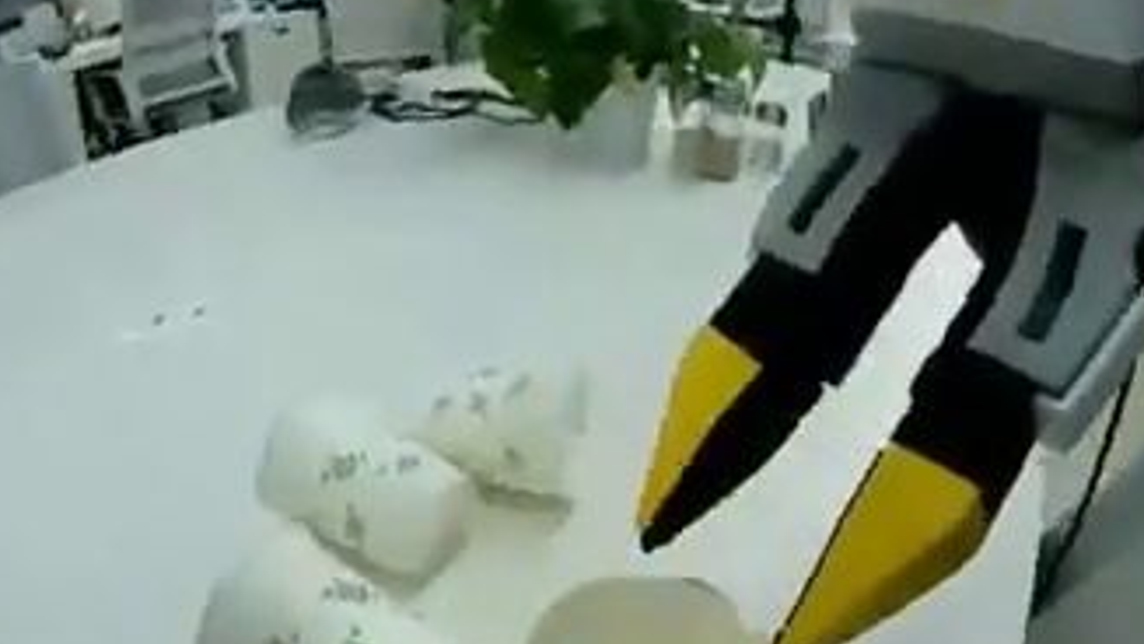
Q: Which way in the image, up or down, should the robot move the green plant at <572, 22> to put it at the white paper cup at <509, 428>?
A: down
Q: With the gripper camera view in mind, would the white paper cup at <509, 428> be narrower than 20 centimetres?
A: yes
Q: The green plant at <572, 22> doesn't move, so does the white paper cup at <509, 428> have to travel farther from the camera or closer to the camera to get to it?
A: farther
